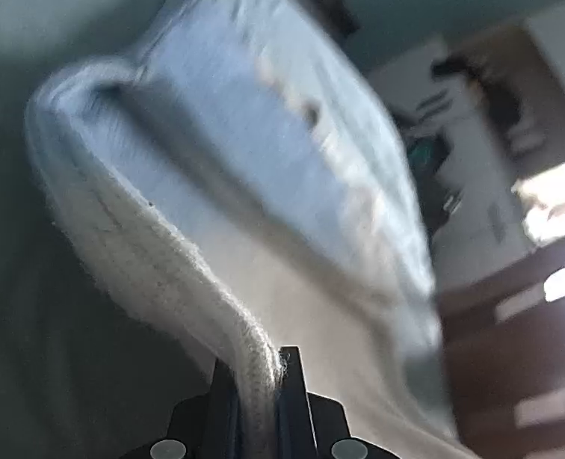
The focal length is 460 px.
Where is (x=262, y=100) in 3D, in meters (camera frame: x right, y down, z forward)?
(-0.020, -0.133, 0.462)

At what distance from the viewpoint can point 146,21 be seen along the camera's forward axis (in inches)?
16.67

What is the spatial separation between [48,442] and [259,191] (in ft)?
0.967

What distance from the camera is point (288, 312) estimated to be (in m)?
0.459

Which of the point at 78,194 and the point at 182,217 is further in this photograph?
the point at 182,217

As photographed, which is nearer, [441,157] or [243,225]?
[243,225]

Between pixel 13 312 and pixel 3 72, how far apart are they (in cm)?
16.6

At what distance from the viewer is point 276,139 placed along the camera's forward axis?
46.9 centimetres

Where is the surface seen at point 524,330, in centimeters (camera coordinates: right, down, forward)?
(52.3, 21.5, 87.8)

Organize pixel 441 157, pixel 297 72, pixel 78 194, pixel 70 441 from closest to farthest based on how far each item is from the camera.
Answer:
pixel 78 194 < pixel 70 441 < pixel 297 72 < pixel 441 157

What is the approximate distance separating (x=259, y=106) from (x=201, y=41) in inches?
3.58

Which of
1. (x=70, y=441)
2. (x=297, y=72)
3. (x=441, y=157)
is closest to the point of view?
(x=70, y=441)

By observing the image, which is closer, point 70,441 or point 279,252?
point 70,441

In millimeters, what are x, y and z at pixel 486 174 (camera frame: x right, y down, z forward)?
(729, -196, 1524)

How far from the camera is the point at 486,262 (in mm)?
1417

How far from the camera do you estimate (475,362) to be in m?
0.919

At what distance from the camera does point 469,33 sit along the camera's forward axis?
1.843 m

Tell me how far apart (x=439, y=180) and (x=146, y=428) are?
1267mm

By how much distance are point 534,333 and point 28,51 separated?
991 millimetres

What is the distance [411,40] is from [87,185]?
6.678 feet

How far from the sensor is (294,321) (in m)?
0.463

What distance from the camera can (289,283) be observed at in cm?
47.2

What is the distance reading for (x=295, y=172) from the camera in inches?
19.21
